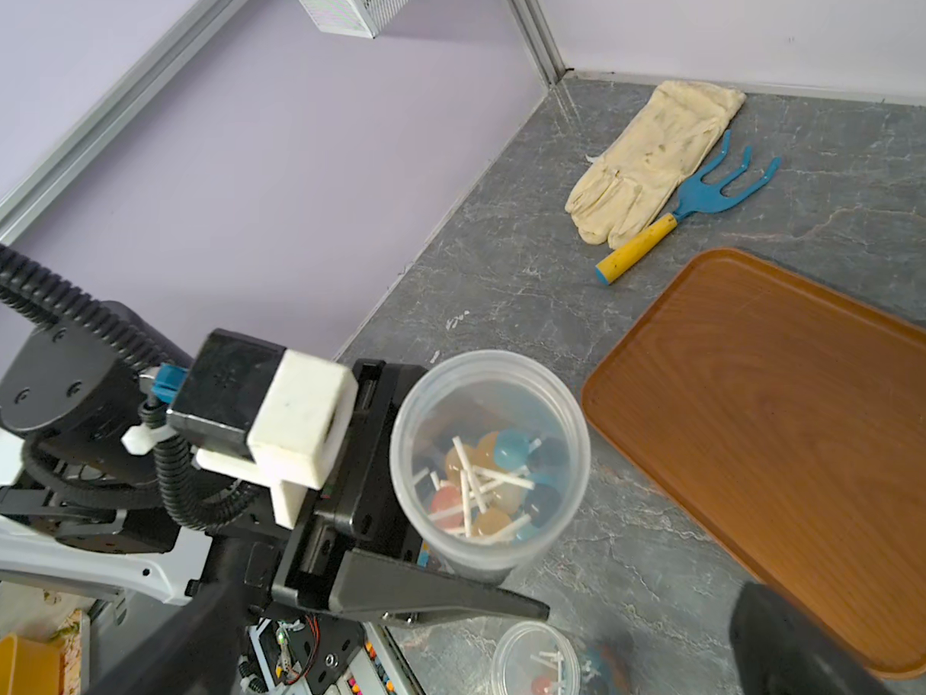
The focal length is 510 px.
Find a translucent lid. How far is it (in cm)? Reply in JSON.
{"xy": [536, 668], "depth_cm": 31.7}
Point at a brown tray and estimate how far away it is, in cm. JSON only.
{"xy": [872, 461], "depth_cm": 37.7}
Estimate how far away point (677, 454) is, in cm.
44.9
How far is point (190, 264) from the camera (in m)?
0.66
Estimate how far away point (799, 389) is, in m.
0.43
